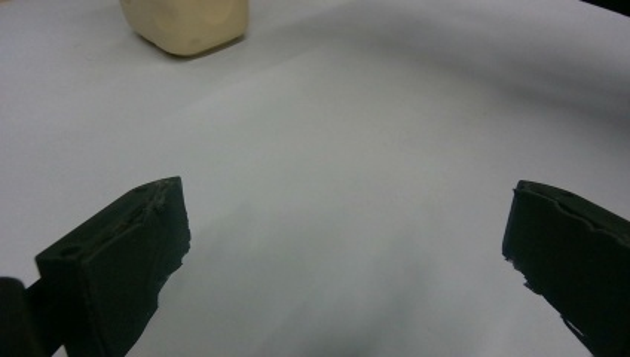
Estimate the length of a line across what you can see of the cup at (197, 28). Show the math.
Physical size ≈ 9.2 cm
Opposite edges: (131, 28), (247, 28)
Size in pixels = 247 - 131 = 116 px
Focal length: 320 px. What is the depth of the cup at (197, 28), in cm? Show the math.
Distance from the camera = focal length · physical size / size in pixels = 320 · 9.2 / 116 = 25.4 cm
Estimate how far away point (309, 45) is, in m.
0.292
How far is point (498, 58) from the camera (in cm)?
31.1
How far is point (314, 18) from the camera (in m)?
0.328
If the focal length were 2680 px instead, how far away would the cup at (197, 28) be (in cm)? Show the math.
Distance from the camera = focal length · physical size / size in pixels = 2680 · 9.2 / 116 = 212.6 cm
